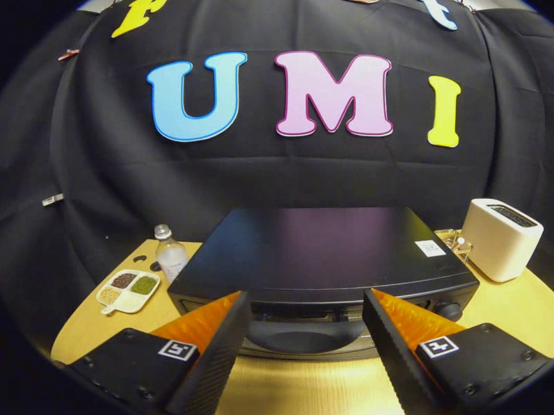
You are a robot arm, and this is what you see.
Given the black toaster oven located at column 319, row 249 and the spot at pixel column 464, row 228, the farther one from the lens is the spot at pixel column 464, row 228.
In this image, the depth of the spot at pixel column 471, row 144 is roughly 631 mm.
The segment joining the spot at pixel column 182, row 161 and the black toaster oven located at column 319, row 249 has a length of 573 mm.
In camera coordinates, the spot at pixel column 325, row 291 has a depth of 195 mm.
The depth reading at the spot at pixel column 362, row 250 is 252 mm.
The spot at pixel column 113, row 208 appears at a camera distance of 684 mm.
